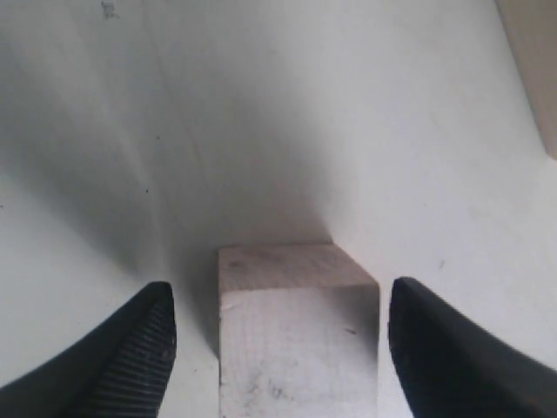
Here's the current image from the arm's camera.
Input: For a straight-on approach to the small pale wood cube, what lateral and vertical repositioning does the gripper need first? Give it in cm. Answer in JSON. Positive means right and down.
Output: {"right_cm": 0.4, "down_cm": -1.4}
